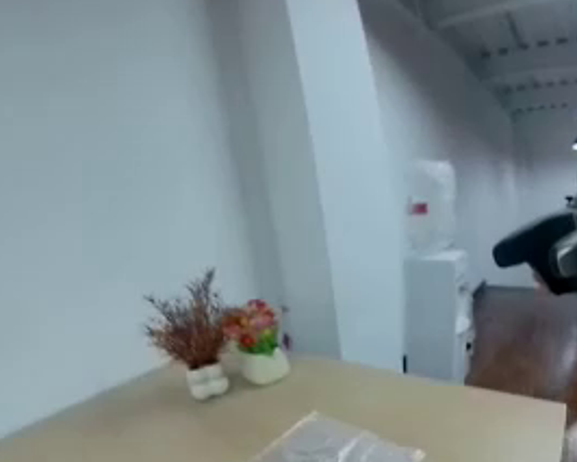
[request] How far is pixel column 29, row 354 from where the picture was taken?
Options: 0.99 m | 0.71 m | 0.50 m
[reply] 0.71 m
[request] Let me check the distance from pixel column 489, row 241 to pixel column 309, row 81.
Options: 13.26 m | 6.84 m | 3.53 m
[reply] 3.53 m
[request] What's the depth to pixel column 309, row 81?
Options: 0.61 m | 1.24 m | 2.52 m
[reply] 1.24 m
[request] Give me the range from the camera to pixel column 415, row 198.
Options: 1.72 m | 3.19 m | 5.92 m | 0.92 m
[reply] 1.72 m
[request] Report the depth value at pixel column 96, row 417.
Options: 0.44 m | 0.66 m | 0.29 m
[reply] 0.66 m
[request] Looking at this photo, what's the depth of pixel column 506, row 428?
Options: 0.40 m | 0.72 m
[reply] 0.40 m
